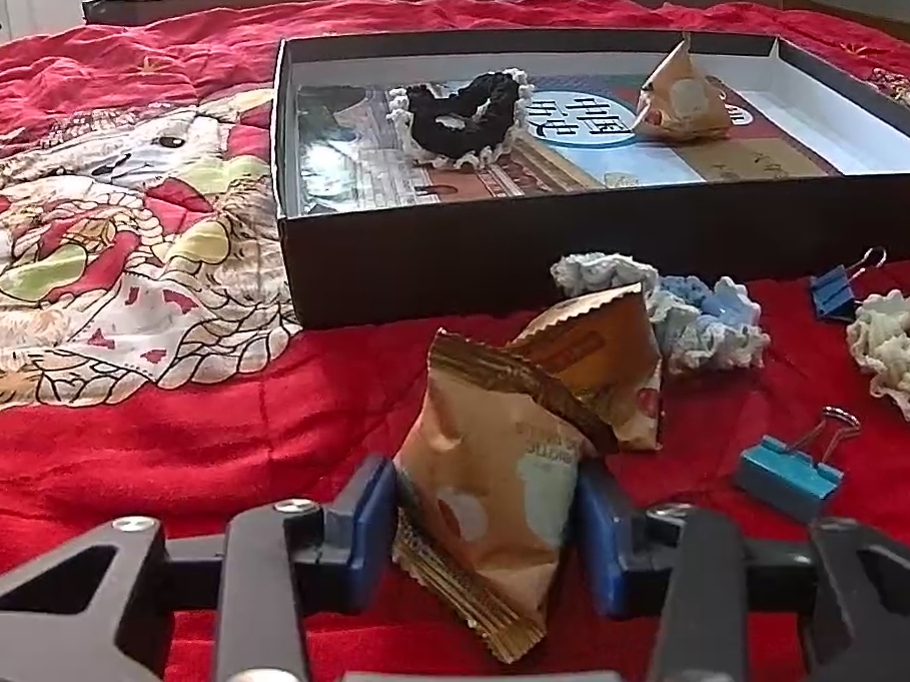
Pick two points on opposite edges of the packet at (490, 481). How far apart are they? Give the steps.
Real size ~ 5.0 cm
Edges: (445, 601), (535, 366)
Size in the image = sqrt((535 - 445)**2 + (601 - 366)**2) = 252 px
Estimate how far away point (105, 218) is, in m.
0.286
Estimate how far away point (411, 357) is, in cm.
22.5
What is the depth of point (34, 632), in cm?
6.2
